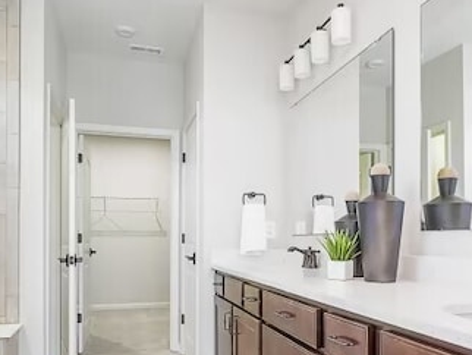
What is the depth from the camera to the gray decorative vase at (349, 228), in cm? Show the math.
Edges: (349, 198), (355, 277)
Actual size across the view ≈ 37.2 cm
Size in pixels = sqrt((355 - 349)^2 + (277 - 198)^2) = 79 px
Focal length ≈ 460 px
Depth = focal length * actual size / size in pixels = 460 * 37.2 / 79 = 216.6 cm
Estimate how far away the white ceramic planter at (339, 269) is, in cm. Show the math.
Edges: (326, 269), (354, 269)
Actual size across the view ≈ 11.6 cm
Size in pixels = 354 - 326 = 28 px
Depth = focal length * actual size / size in pixels = 460 * 11.6 / 28 = 190.6 cm
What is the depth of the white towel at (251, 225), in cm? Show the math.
Edges: (252, 202), (251, 253)
Actual size across the view ≈ 33.2 cm
Size in pixels = sqrt((252 - 251)^2 + (253 - 202)^2) = 51 px
Depth = focal length * actual size / size in pixels = 460 * 33.2 / 51 = 299.5 cm
